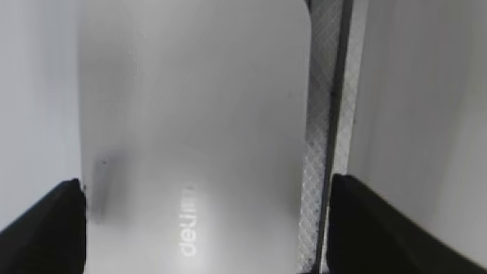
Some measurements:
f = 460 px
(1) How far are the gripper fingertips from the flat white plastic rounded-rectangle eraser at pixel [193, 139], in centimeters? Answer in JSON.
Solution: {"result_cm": 1.8}
